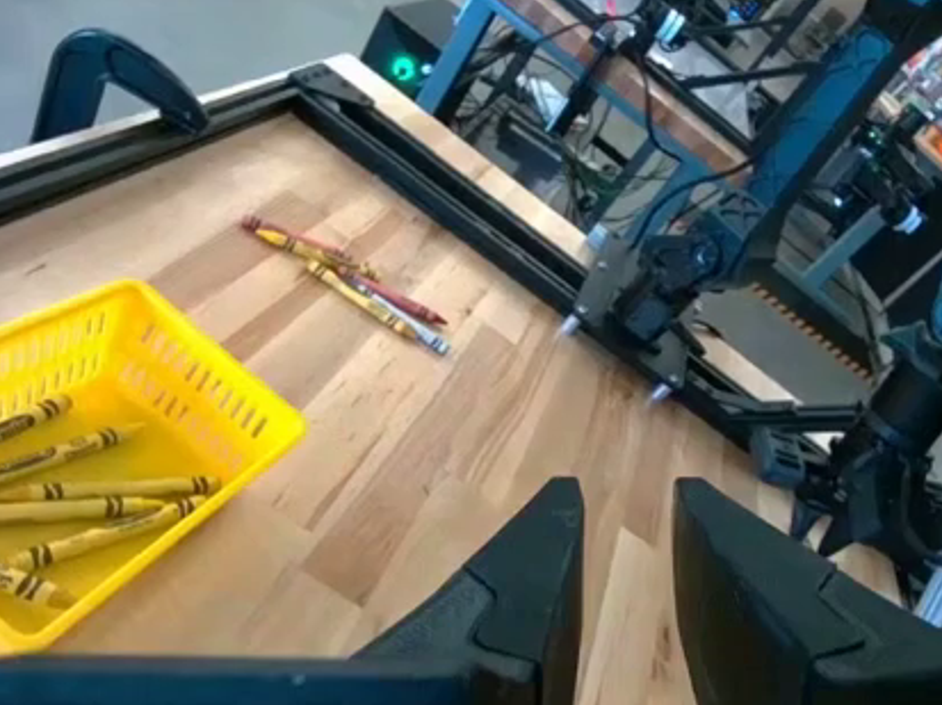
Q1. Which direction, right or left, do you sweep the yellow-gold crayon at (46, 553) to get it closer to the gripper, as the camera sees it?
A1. right

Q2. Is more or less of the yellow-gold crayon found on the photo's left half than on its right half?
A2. more

